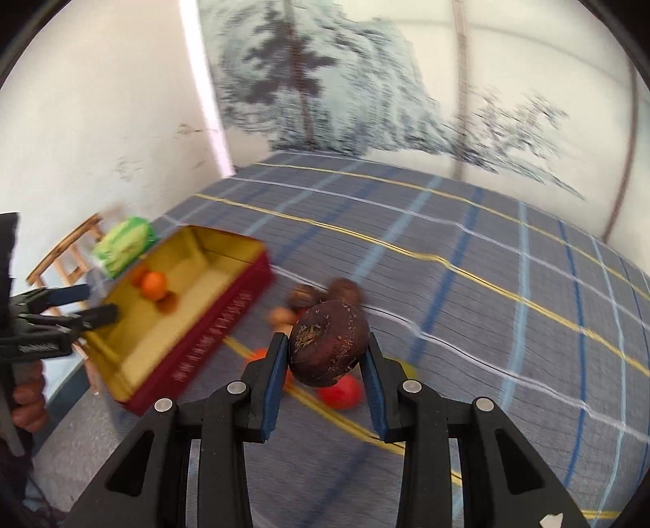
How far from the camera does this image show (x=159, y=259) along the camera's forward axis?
0.316 meters

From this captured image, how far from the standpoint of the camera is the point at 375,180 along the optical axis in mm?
499

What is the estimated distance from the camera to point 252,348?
235 mm

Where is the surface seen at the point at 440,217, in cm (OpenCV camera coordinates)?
(19.4, -9.6, 37.4)

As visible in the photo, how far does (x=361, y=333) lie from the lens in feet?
0.346

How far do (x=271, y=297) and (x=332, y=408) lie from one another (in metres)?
0.146

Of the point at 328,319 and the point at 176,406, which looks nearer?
the point at 176,406

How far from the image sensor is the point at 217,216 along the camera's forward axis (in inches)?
18.00

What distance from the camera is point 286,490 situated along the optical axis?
136mm

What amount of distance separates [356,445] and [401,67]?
75.9 cm

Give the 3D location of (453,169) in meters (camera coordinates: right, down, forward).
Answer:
(0.360, -0.295, 0.580)

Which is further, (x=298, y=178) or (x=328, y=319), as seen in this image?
(x=298, y=178)

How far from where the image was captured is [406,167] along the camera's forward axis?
0.658m

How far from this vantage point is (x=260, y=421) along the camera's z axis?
6.6 cm

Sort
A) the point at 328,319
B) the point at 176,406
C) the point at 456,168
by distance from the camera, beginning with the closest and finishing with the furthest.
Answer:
the point at 176,406, the point at 328,319, the point at 456,168

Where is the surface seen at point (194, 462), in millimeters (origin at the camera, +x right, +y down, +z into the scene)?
(-110, 159, 147)

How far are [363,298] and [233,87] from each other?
3.277ft

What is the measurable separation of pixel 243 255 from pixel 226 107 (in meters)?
0.909

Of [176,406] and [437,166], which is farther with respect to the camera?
[437,166]

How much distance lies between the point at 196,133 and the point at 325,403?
3.976 ft

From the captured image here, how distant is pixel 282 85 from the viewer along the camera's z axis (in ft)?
2.160

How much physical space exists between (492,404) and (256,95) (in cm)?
102.1

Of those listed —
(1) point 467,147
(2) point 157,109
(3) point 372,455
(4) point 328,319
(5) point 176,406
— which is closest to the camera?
(5) point 176,406
